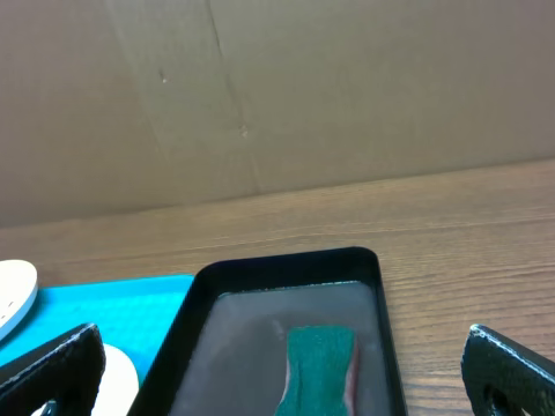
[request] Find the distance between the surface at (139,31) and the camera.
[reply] 0.549 meters
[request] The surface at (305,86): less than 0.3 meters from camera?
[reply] nope
